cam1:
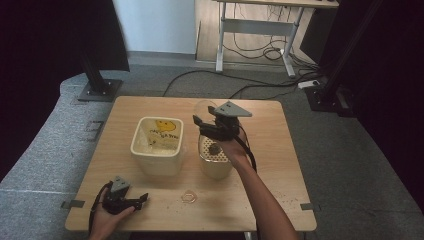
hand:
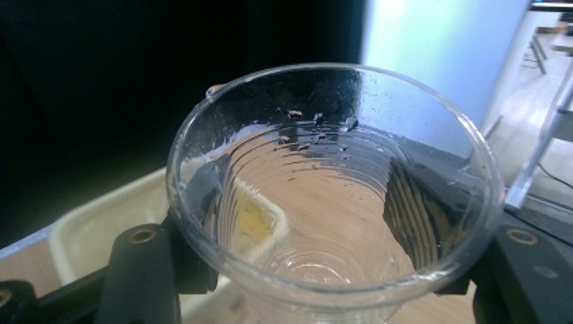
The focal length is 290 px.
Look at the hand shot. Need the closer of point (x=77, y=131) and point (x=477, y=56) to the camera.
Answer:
Point (x=77, y=131)
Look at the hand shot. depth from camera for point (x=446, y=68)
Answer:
Around 5.1 ft
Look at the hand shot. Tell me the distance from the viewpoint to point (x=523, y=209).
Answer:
Around 4.7 ft
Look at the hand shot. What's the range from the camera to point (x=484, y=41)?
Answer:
Around 4.6 ft
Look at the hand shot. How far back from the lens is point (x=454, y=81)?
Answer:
Around 5.1 ft
